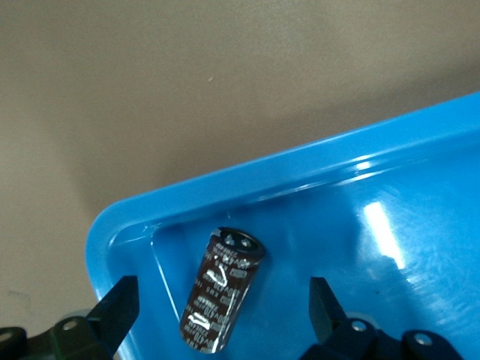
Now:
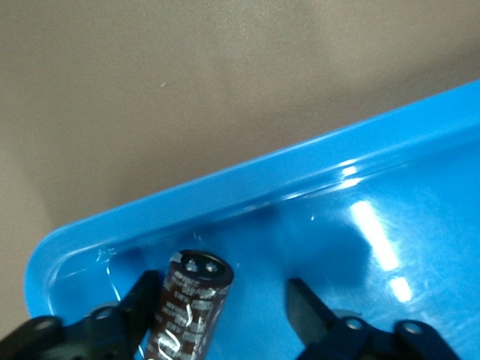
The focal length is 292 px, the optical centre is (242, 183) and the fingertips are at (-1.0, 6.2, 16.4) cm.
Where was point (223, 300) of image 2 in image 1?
[255, 271]
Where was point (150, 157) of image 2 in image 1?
[194, 143]
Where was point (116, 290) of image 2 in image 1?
[158, 260]
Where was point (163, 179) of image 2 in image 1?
[204, 164]
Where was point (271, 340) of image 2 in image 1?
[294, 310]
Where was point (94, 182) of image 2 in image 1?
[143, 164]
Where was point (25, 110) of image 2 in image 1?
[84, 98]
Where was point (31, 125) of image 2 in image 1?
[89, 111]
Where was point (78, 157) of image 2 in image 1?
[129, 141]
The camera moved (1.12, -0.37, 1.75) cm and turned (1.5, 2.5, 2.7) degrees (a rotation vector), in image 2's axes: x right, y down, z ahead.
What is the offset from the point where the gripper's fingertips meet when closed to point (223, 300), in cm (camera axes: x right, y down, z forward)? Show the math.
In image 1: (255, 271)
Lens distortion: small
With the camera's turn undone = (255, 271) rotated by (-1.5, -2.5, -2.7) degrees = (247, 279)
Parallax in x = 247 - 223 = 24 px
Pixels from centre = 247 - 242 = 5 px
Depth = (focal length * move right - pixels from centre * move ahead) / parallax = (292 * 1.12 - 5 * 1.75) / 24 = (327.04 - 8.75) / 24 = 318.29 / 24 = 13.3 cm
Right of the camera = (x - centre x) * depth / focal length = (223 - 242) * 13.3 / 292 = -0.9 cm
Down from the camera = (y - centre y) * depth / focal length = (300 - 183) * 13.3 / 292 = 5.3 cm
From the fingertips = (right, down, depth) - fingertips = (-0.9, 5.3, 13.3) - (-1.0, 6.2, 16.4) = (0.1, -0.9, -3.1) cm
Between the fingers? maybe
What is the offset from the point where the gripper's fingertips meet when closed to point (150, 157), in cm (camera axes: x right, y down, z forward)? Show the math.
In image 1: (194, 143)
Lens distortion: small
With the camera's turn undone = (194, 143) rotated by (-1.5, -2.5, -2.7) degrees = (179, 153)
Parallax in x = 179 - 150 = 29 px
Pixels from centre = 179 - 242 = -63 px
Depth = (focal length * move right - pixels from centre * move ahead) / parallax = (292 * 1.12 - (-63) * 1.75) / 29 = (327.04 - (-110.25)) / 29 = 437.29 / 29 = 15.1 cm
Right of the camera = (x - centre x) * depth / focal length = (150 - 242) * 15.1 / 292 = -4.8 cm
Down from the camera = (y - centre y) * depth / focal length = (157 - 183) * 15.1 / 292 = -1.3 cm
From the fingertips = (right, down, depth) - fingertips = (-4.8, -1.3, 15.1) - (-1.0, 6.2, 16.4) = (-3.8, -7.5, -1.3) cm
Between the fingers? no
